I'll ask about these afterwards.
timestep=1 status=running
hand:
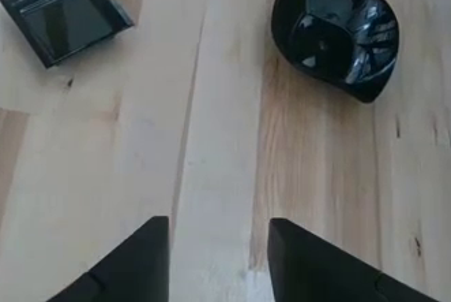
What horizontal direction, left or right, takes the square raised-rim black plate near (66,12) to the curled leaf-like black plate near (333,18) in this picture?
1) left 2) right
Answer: 2
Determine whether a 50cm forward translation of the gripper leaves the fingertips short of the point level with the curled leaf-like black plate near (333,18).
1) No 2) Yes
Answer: 1
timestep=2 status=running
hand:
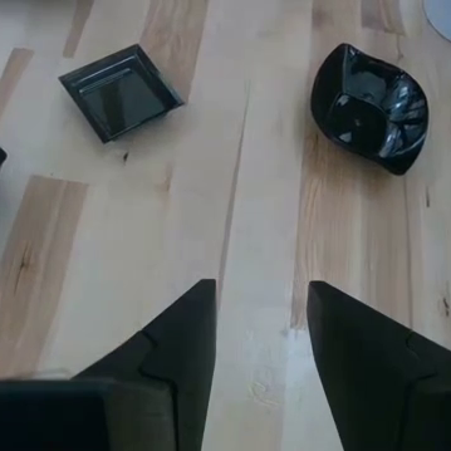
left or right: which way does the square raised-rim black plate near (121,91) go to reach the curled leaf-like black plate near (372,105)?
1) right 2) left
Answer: 1
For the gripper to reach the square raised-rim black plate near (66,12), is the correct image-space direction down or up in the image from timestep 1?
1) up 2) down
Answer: 1
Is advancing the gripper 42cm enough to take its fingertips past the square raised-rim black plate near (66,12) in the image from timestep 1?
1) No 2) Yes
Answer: 2
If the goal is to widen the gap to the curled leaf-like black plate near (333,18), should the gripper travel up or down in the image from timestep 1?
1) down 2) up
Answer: 1
